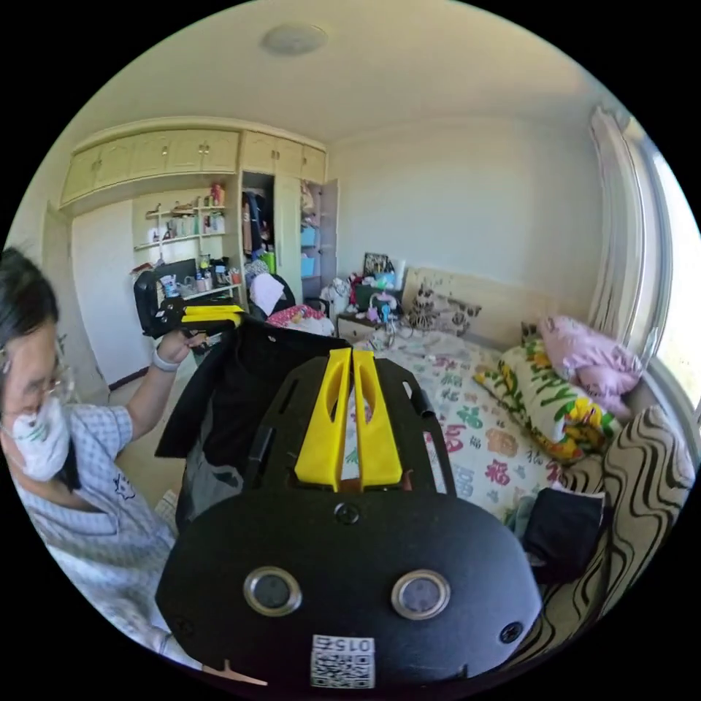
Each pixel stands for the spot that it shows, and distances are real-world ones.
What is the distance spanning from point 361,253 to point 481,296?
163.6 cm

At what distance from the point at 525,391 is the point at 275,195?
323.8cm

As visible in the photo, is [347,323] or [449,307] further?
[347,323]

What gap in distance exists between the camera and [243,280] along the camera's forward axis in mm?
2254

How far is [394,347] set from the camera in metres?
1.783

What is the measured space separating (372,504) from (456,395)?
1.320 metres

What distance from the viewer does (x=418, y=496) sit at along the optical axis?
48mm

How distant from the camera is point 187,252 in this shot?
1.938m

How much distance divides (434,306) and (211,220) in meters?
2.975

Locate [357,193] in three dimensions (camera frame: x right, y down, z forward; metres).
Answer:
(0.060, -2.186, 2.254)

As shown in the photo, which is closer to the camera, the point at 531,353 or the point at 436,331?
the point at 531,353

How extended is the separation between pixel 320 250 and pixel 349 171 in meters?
1.300

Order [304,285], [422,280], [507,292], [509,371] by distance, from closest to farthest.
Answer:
[509,371] → [507,292] → [422,280] → [304,285]

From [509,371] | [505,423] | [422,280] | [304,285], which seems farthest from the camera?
[304,285]

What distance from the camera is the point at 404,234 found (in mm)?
2137

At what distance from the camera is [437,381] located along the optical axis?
1.327 metres

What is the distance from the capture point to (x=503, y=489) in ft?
2.013

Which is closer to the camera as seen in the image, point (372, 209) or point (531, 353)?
point (531, 353)

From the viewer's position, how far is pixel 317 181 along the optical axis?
2384 mm

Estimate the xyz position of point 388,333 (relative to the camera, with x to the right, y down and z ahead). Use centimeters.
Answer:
(34.4, -22.9, 197.9)

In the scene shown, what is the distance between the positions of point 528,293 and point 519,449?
152.9 centimetres

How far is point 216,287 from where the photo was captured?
2088 millimetres

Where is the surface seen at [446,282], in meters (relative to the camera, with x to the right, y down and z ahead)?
(0.998, -0.794, 1.973)
